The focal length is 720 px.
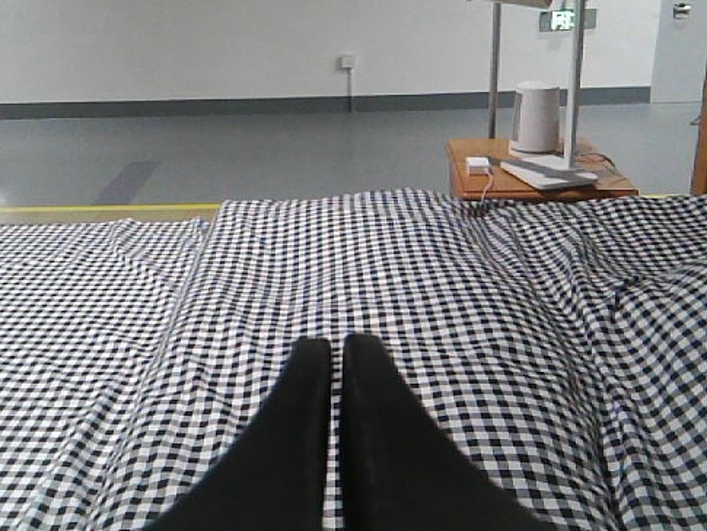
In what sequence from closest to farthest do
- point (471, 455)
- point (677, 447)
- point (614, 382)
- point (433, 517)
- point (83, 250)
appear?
point (433, 517)
point (471, 455)
point (677, 447)
point (614, 382)
point (83, 250)

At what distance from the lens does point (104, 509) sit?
679 mm

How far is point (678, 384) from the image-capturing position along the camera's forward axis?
83.2 cm

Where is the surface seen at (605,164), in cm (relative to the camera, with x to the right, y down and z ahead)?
(62.7, -25.3, 180.9)

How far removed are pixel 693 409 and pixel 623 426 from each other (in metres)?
0.07

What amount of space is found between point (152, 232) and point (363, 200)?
44.3 cm

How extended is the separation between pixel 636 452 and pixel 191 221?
1.03 m

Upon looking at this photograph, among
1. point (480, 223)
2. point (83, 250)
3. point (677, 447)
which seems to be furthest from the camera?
point (83, 250)

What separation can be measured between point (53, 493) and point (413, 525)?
0.81 metres

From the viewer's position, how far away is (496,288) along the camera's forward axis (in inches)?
39.98

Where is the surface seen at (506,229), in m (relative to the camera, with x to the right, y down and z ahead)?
(0.281, -0.066, 1.336)

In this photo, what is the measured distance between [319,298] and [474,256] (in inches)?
9.98

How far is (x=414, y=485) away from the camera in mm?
77

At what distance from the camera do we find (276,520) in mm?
69

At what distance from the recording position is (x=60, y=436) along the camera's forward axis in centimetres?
92.0

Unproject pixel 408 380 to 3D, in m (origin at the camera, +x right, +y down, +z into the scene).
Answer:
(0.061, 0.126, 0.811)

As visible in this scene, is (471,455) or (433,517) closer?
(433,517)

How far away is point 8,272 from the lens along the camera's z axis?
1382mm

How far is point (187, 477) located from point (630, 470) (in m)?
0.44

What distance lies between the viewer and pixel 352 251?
3.831 feet

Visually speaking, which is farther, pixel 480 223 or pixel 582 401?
pixel 480 223

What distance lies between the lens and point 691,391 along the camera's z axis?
0.81 m

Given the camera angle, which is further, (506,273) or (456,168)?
(456,168)
